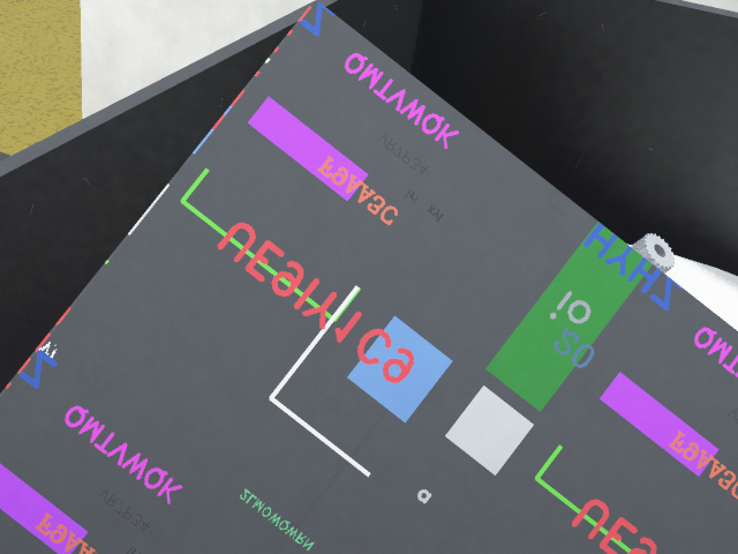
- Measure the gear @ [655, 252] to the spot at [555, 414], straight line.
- 32.0 cm.
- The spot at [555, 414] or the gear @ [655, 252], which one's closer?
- The spot at [555, 414].
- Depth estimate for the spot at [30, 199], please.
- 61.1 cm.
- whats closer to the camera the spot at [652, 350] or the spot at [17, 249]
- The spot at [652, 350].
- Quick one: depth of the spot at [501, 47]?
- 86.4 cm.
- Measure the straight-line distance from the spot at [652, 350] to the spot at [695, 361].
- 1.4 cm.
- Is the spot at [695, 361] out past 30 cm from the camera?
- Yes.
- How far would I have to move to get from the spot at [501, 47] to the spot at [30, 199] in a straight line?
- 32.8 cm.
